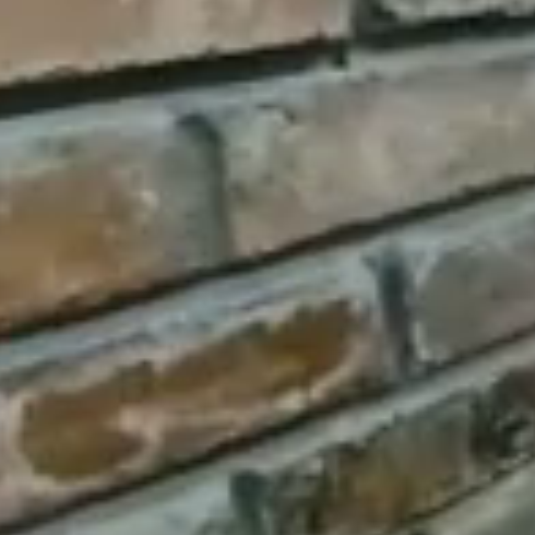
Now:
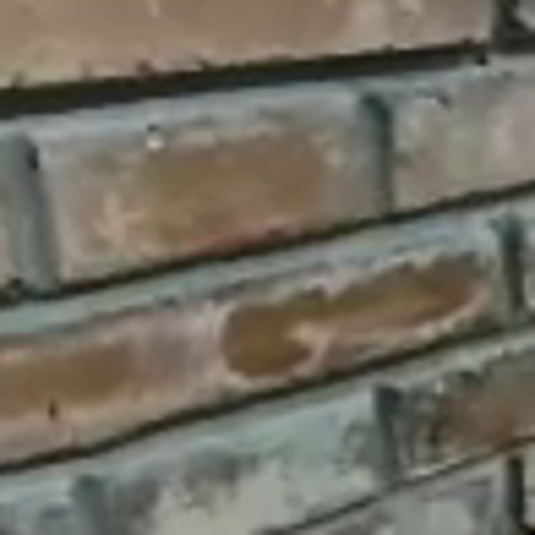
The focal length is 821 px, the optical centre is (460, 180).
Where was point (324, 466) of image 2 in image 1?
out of view
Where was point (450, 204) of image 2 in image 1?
[309, 244]
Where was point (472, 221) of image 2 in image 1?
[340, 261]
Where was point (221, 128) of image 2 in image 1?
out of view
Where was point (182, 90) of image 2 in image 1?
out of view
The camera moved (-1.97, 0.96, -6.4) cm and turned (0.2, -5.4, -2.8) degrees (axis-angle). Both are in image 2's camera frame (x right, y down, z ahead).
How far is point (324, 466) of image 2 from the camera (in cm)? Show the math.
In image 1: out of view, so can't triangulate
Depth by eye ≈ 31.1 cm
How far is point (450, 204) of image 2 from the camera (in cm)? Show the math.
In image 1: (309, 244)
Lens distortion: small
Corrected for the turn = (309, 244) rotated by (-0.2, 5.4, 2.8) degrees = (385, 241)
Parallax in x = 385 - 450 = -65 px
Pixels from centre = 385 - 460 = -75 px
Depth = (focal length × move right - pixels from centre × move ahead) / parallax = (821 × (-1.97) - (-75) × (-6.4)) / (-65) = (-1617.37 - 480) / (-65) = -2097.37 / (-65) = 32.3 cm
